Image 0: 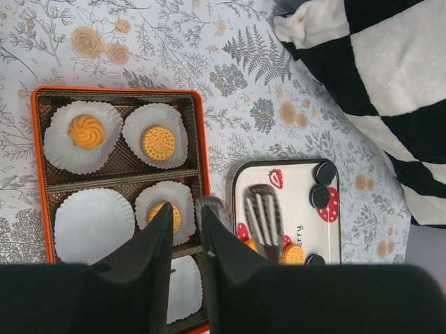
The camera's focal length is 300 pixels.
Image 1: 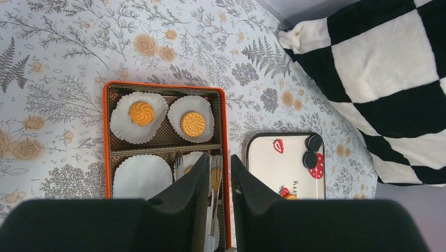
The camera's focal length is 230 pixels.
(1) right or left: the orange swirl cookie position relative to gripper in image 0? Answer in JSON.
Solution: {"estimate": "left"}
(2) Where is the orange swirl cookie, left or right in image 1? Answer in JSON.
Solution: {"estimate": "left"}
